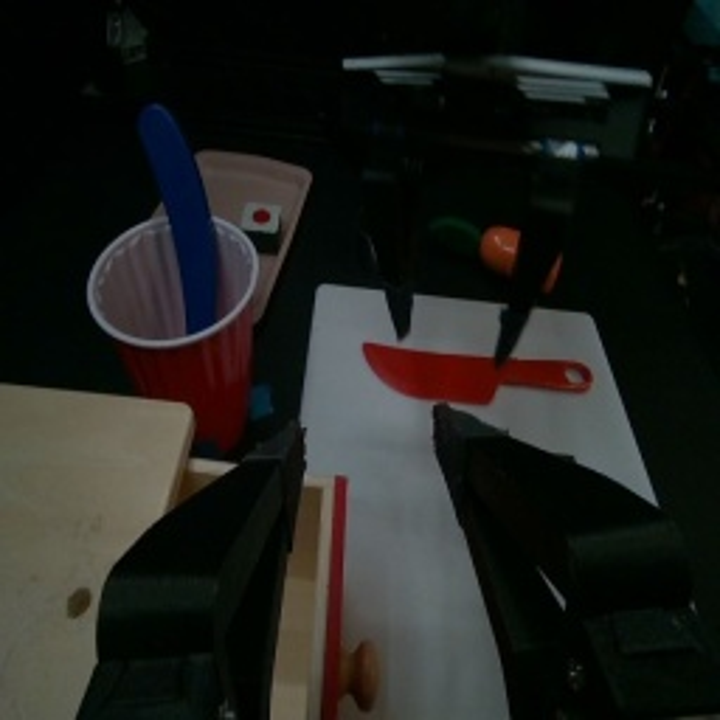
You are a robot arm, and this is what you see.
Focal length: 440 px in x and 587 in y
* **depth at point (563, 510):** 8.0 cm.
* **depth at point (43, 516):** 16.2 cm.
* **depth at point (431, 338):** 35.3 cm.
